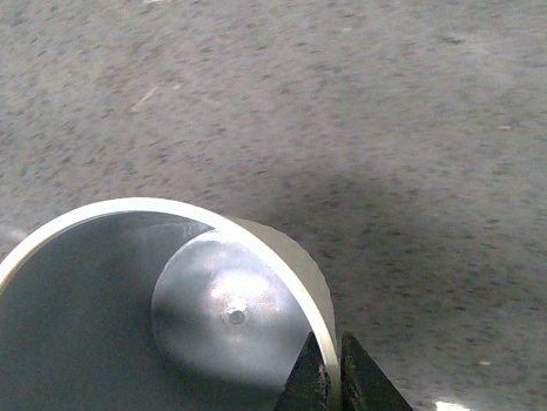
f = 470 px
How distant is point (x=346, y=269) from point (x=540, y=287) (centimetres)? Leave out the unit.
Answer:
8.5
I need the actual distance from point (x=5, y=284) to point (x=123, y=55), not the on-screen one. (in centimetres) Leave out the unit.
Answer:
20.4
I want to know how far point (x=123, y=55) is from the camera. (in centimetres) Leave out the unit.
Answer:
27.0
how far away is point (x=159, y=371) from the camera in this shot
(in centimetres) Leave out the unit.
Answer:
15.7
